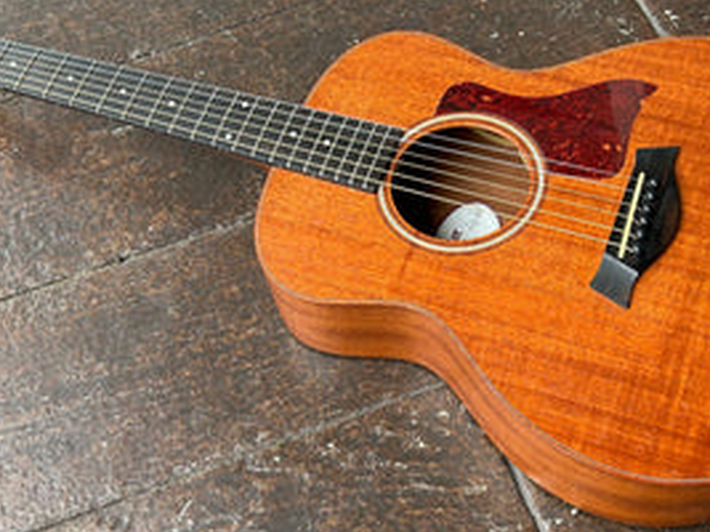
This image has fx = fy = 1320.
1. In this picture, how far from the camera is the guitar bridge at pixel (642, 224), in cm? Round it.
approximately 97cm
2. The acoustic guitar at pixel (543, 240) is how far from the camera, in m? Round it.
approximately 0.99m
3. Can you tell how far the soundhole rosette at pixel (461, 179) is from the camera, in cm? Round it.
approximately 106cm
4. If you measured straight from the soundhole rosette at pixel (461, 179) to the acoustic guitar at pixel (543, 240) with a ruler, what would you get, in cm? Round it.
approximately 11cm
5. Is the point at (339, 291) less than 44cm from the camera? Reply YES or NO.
NO
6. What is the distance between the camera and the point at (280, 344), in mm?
approximately 1117mm
